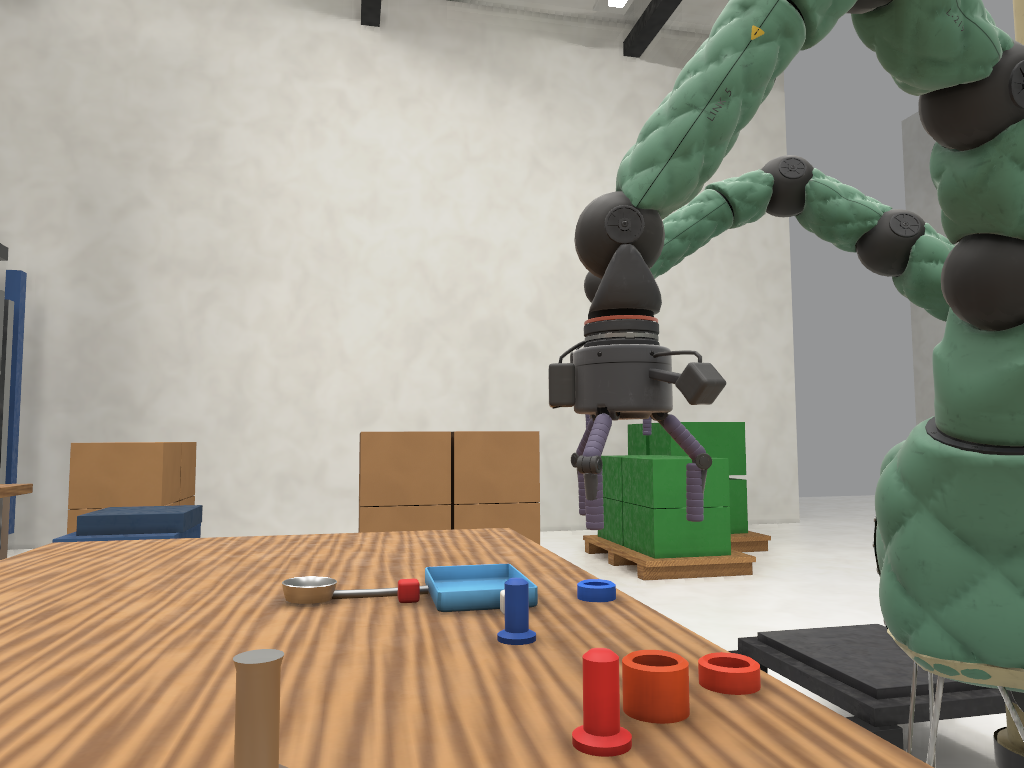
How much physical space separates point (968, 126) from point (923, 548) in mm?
440

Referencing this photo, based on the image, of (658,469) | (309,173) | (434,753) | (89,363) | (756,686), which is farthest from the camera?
(309,173)

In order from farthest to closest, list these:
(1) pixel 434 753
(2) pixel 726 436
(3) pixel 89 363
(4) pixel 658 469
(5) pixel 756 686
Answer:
(3) pixel 89 363, (2) pixel 726 436, (4) pixel 658 469, (5) pixel 756 686, (1) pixel 434 753

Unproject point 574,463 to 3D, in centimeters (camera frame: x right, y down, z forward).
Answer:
(5.7, 7.3, 65.3)

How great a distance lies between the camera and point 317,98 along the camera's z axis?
295.37 inches

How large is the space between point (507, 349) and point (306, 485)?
8.281ft

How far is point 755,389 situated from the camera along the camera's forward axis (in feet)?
27.41

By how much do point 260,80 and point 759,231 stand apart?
19.171ft

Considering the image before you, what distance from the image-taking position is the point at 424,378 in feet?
24.68

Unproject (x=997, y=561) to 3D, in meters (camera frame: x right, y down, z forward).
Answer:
(0.510, 0.186, 0.748)

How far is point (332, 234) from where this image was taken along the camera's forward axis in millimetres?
7428

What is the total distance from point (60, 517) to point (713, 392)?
766.5cm

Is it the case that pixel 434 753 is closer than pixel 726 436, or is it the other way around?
pixel 434 753

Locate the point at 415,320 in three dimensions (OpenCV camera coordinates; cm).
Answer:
(-102.3, -67.3, 754.8)

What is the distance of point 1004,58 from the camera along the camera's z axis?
2.155 ft

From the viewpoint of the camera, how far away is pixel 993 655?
0.74 metres

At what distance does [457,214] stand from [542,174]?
1.09 meters

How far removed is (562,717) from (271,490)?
7039 millimetres

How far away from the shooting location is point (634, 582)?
4.93 m

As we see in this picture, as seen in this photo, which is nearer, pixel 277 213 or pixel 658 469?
pixel 658 469

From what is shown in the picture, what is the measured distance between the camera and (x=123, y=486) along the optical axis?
15.135 feet

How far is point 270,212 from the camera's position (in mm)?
7309

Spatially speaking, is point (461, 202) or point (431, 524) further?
point (461, 202)
